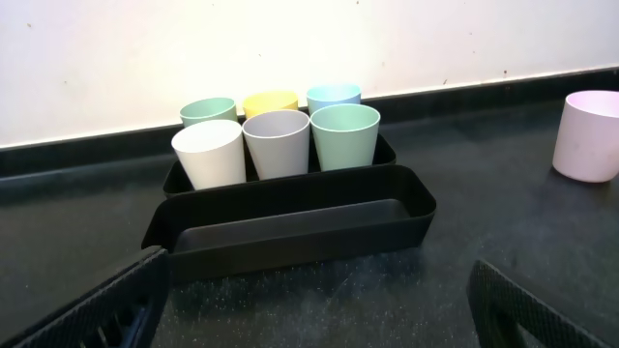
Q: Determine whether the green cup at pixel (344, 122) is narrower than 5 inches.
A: yes
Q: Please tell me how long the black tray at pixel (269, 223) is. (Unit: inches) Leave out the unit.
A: 10.5
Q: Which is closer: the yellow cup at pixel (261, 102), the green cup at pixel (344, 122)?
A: green cup
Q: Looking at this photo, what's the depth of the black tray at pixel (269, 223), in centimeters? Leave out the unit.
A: 34.2
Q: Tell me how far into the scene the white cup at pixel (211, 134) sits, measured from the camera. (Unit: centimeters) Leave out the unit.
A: 37.6
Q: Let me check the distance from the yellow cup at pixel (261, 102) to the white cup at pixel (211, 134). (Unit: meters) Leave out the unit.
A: 0.105
